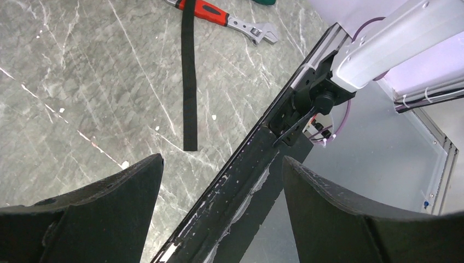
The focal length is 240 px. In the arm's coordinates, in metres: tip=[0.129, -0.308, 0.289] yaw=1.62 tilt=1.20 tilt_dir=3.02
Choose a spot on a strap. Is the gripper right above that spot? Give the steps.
Strap: at (189, 78)
Spot straight below the gripper: (160, 183)
Gap right in the image ≈ 0.033 m
Gap up in the image ≈ 0.196 m
Image right, in the arm's axes = (cos(yaw), sin(yaw)) = (cos(1.62), sin(1.62)) = (-0.049, 0.999)
Image up, in the arm's axes = (-sin(yaw), cos(yaw)) = (-0.999, -0.049)
Move = gap right * image right + gap up * image up = 0.033 * (-0.049, 0.999) + 0.196 * (-0.999, -0.049) = (-0.197, 0.023) m
Goal = tip + move = (0.129, -0.308) + (-0.197, 0.023) = (-0.068, -0.285) m
Distance to move = sqrt((-0.197)^2 + 0.023^2) = 0.198 m
Lined up (within 0.02 m)? 0.198 >= 0.02, so no
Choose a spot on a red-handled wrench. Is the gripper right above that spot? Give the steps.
Red-handled wrench: at (258, 32)
Spot straight below the gripper: (160, 183)
Gap right in the image ≈ 0.173 m
Gap up in the image ≈ 0.328 m
Image right, in the arm's axes = (cos(yaw), sin(yaw)) = (cos(1.62), sin(1.62)) = (-0.049, 0.999)
Image up, in the arm's axes = (-sin(yaw), cos(yaw)) = (-0.999, -0.049)
Move = gap right * image right + gap up * image up = 0.173 * (-0.049, 0.999) + 0.328 * (-0.999, -0.049) = (-0.336, 0.157) m
Goal = tip + move = (0.129, -0.308) + (-0.336, 0.157) = (-0.207, -0.151) m
Distance to move = sqrt((-0.336)^2 + 0.157^2) = 0.371 m
Lined up (within 0.02 m)? 0.371 >= 0.02, so no
